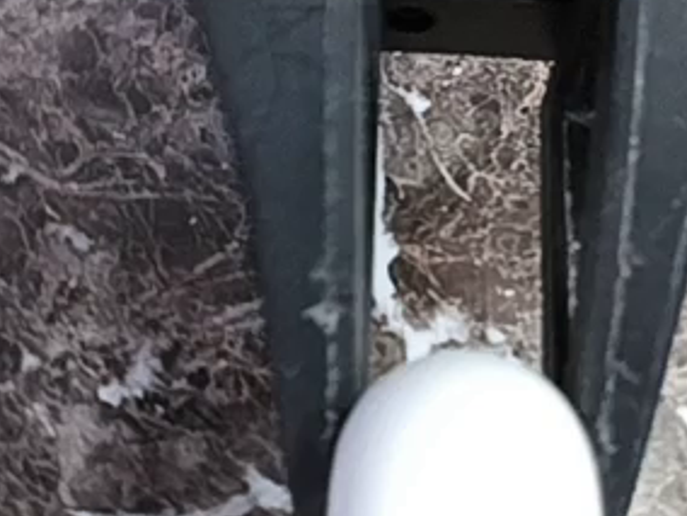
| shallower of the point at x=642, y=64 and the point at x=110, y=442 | The point at x=642, y=64 |
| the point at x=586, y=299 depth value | 74 mm |
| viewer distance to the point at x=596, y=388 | 73 mm |
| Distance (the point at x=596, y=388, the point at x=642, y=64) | 30 mm |
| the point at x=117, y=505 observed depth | 188 mm |
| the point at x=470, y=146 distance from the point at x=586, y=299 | 172 mm |
